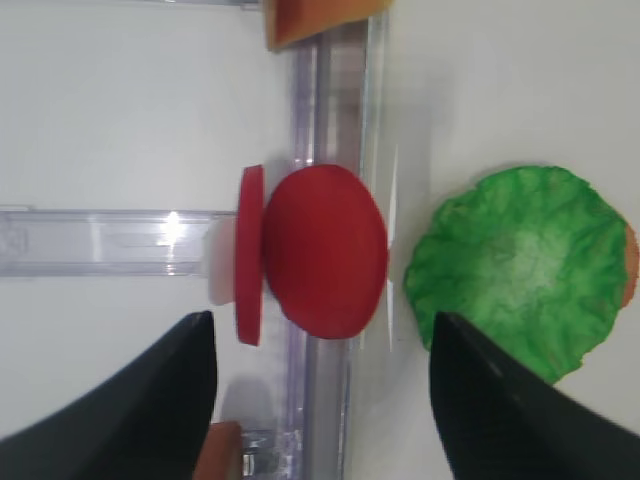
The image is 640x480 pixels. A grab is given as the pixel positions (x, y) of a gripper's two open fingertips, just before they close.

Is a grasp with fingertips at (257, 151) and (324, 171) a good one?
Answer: No

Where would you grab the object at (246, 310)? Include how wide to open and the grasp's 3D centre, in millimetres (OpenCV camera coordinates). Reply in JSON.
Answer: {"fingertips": [[212, 253], [288, 254]], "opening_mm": 32, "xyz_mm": [-30, 16, 212]}

